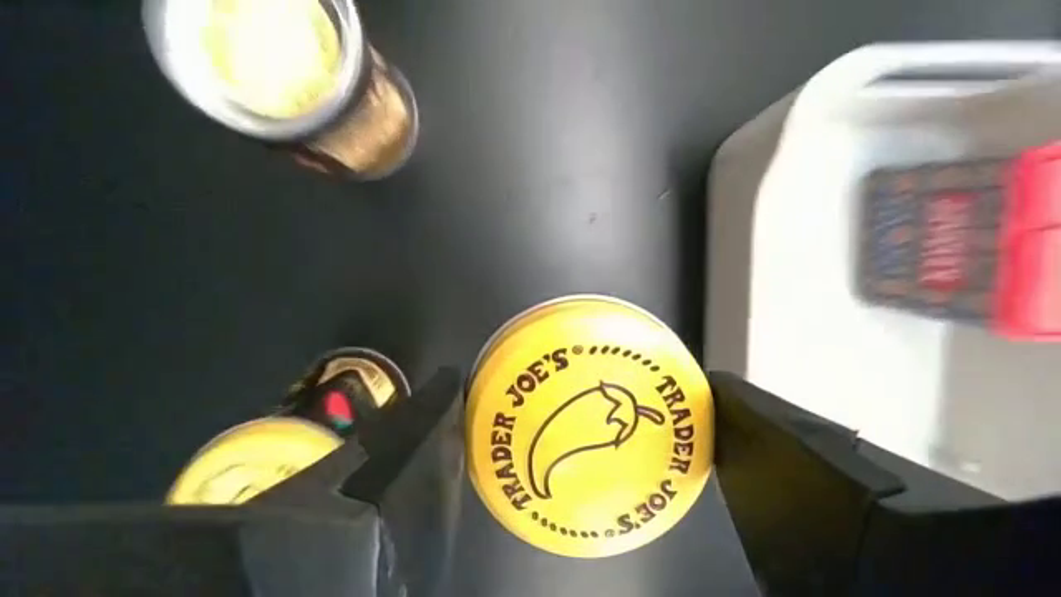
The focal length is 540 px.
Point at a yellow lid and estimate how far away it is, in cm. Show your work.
Location: (591, 415)
Edge pixels: (589, 297), (589, 556)
Apparent size = 556 − 297 = 259 px
Physical size ≈ 5.0 cm
Distance from the camera = focal length × physical size / apparent size = 540 × 5.0 / 259 = 10.4 cm
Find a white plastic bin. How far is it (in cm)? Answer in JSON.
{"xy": [945, 392], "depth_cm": 26.9}
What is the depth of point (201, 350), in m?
0.241
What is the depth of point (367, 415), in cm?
18.1
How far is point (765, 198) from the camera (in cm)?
19.4
